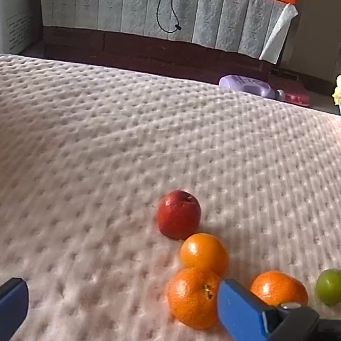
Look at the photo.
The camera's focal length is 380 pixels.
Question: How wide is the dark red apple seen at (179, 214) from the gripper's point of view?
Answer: Approximately 3.4 cm.

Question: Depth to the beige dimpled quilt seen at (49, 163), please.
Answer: Approximately 34.8 cm.

